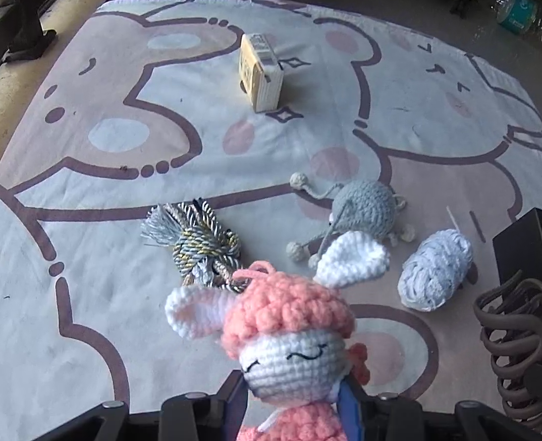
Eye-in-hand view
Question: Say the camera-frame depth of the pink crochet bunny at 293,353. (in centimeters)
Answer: Approximately 13.4 centimeters

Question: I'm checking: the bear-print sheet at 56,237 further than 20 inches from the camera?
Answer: Nope

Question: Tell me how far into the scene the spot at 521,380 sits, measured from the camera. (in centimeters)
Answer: Approximately 16.1 centimeters

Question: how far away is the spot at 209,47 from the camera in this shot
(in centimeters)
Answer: Approximately 43.0 centimeters

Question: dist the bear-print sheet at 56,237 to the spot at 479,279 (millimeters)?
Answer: Approximately 384 millimeters

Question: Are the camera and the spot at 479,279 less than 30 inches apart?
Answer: Yep

